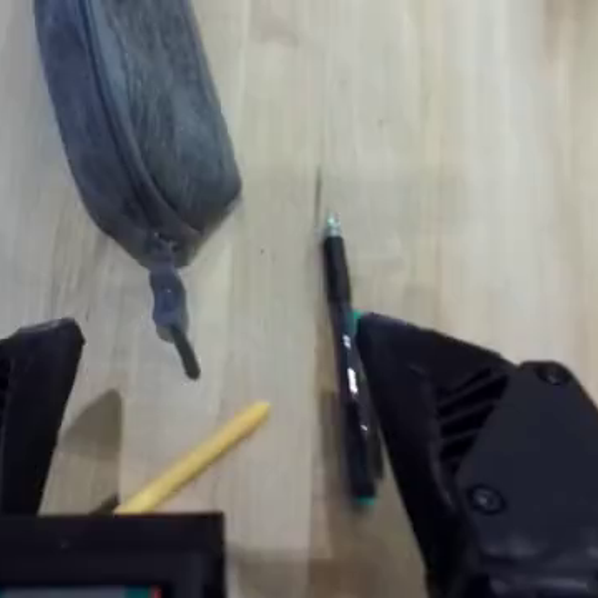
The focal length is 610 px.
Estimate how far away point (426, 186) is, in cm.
33.3
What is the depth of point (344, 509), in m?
0.285
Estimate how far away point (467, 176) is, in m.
0.336
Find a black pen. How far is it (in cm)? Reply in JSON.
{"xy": [357, 417], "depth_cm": 28.9}
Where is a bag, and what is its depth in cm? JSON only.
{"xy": [132, 88], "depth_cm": 24.7}
